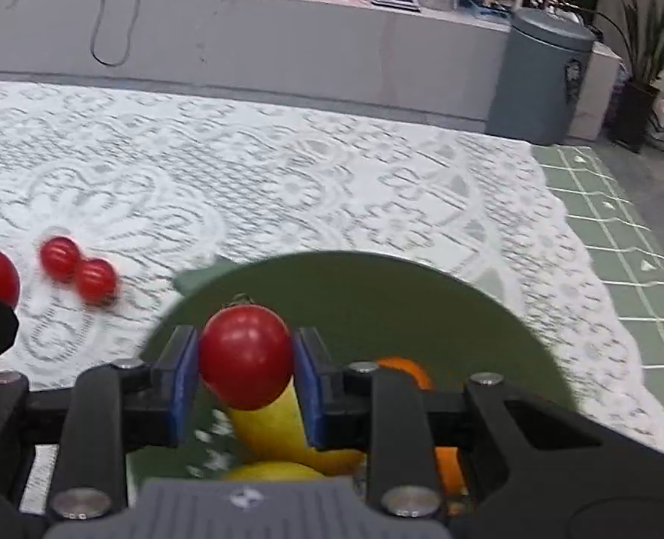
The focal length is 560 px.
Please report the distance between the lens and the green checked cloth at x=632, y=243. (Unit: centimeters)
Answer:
50.2 cm
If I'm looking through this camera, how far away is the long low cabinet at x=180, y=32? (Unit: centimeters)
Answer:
151.7 cm
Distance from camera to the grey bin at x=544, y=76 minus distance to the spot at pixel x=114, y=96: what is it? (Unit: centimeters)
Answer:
77.5 cm
